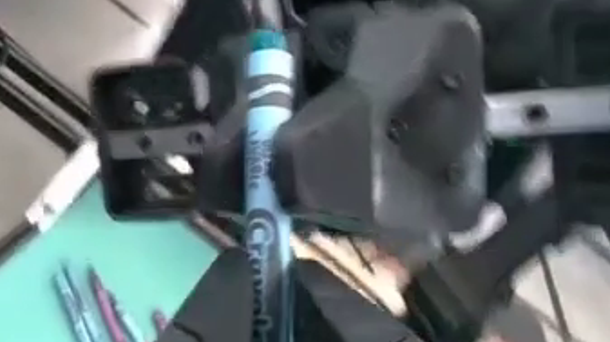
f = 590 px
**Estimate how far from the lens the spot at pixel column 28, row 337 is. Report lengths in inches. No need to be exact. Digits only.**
16

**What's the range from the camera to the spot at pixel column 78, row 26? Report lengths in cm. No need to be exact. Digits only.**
240

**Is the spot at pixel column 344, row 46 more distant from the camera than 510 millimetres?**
no

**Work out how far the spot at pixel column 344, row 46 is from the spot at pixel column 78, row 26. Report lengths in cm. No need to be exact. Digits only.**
246

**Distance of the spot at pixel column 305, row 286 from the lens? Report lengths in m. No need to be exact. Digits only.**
0.10

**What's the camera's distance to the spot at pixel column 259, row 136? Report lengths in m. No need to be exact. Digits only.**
0.12

